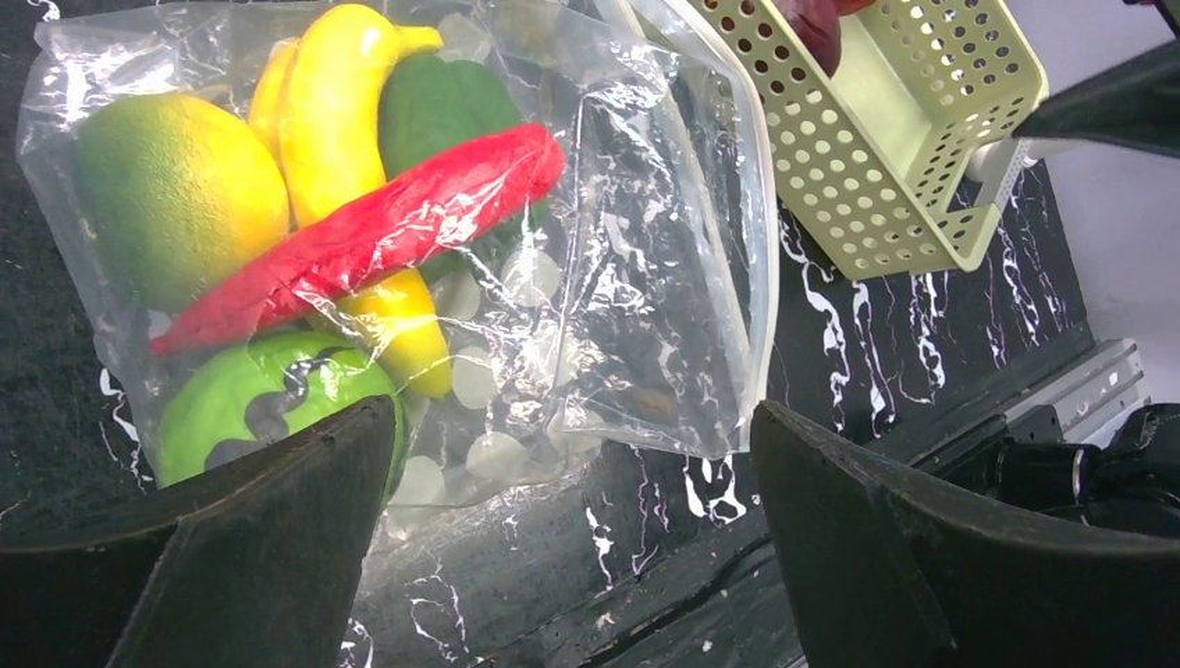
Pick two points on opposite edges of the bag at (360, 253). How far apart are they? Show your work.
Real size: about 26.0 cm
Opposite edges: (64, 257), (775, 249)
Size in the image = sqrt((775 - 64)^2 + (257 - 249)^2) = 711 px
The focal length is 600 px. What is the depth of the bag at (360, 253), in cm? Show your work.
Distance = focal length * real size / size in the image = 600 * 26.0 / 711 = 21.9 cm
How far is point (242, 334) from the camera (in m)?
0.18
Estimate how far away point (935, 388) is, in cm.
46.7
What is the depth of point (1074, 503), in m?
0.42
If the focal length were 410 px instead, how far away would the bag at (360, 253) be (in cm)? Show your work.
Distance = focal length * real size / size in the image = 410 * 26.0 / 711 = 15.0 cm
